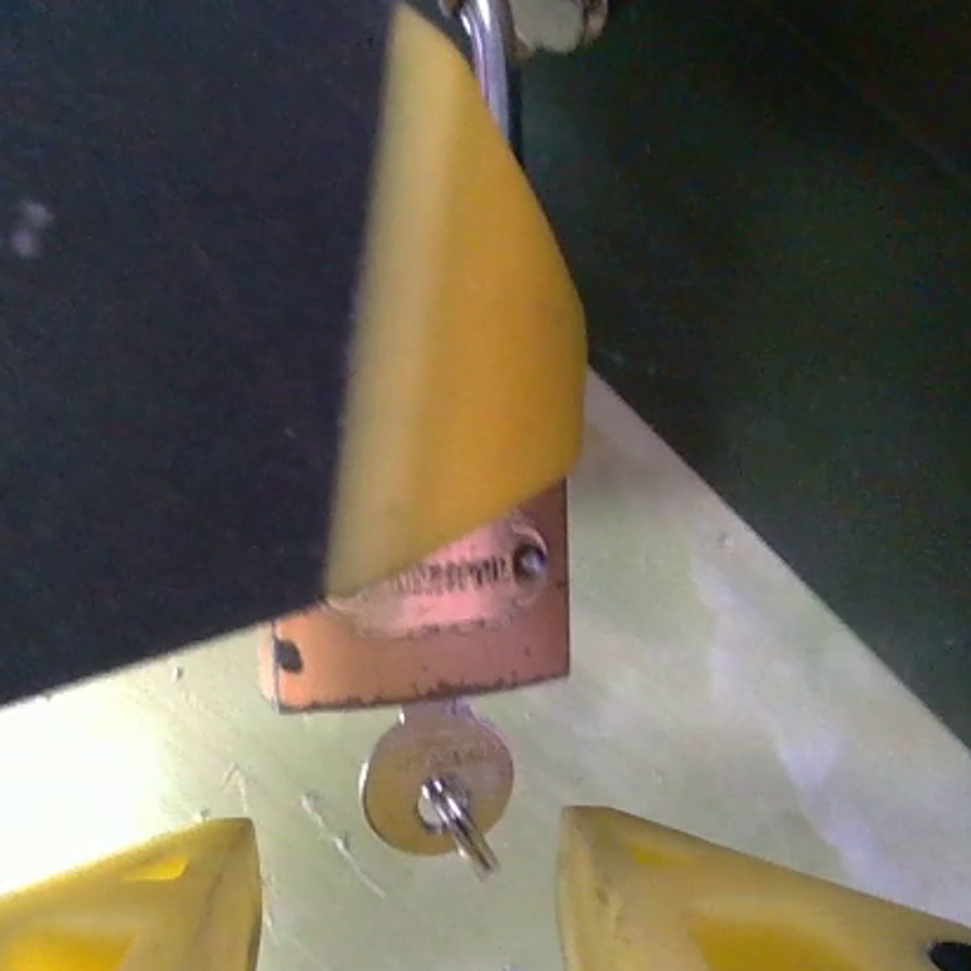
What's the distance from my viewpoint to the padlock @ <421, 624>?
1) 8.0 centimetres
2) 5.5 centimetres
1) 8.0 centimetres
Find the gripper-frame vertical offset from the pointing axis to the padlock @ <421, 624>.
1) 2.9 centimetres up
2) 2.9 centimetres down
1) 2.9 centimetres up
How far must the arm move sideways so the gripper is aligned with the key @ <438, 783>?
0.3 centimetres right
